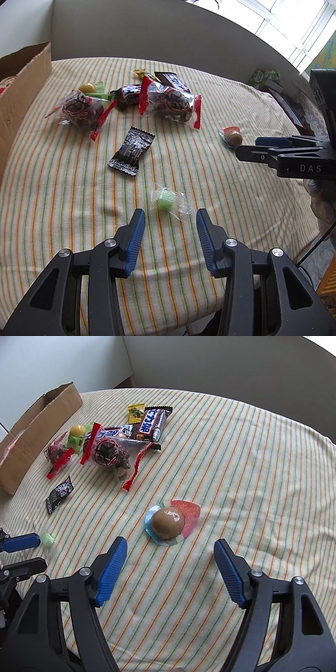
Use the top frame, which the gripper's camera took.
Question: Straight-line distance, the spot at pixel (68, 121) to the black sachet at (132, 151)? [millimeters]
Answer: I get 92 millimeters.

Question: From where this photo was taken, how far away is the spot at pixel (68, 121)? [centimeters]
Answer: About 15.3 centimeters from the camera.

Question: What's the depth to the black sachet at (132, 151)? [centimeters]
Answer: It's roughly 14.4 centimeters from the lens.

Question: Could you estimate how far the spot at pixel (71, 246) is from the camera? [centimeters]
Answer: Maybe 9.5 centimeters.

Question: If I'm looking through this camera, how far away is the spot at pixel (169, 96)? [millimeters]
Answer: Close to 177 millimeters.

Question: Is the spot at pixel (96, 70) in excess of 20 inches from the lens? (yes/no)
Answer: No.

